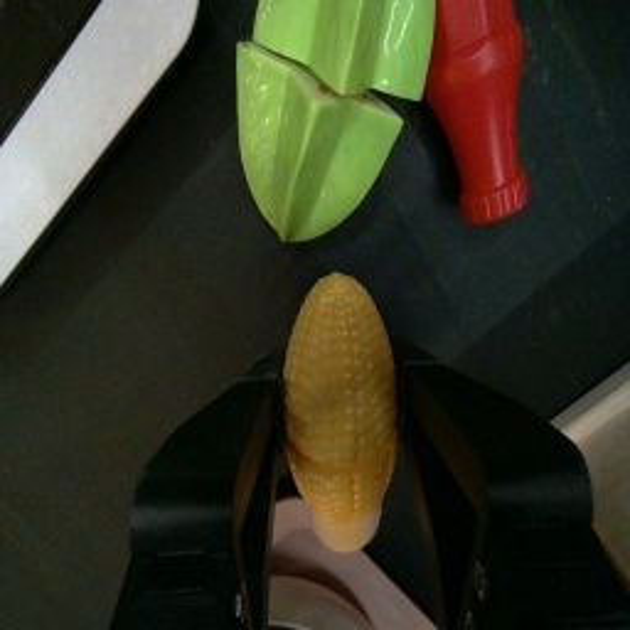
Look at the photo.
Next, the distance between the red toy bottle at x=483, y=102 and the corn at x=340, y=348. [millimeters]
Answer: ~71 millimeters
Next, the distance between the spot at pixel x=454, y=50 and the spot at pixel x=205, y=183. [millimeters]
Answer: ~93 millimeters
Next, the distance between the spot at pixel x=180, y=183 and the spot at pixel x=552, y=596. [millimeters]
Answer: ~145 millimeters
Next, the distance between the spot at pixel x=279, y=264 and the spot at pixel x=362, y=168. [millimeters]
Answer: ~50 millimeters
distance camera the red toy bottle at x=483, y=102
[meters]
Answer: ~0.117 meters
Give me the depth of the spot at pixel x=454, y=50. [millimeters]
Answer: ~113 millimeters
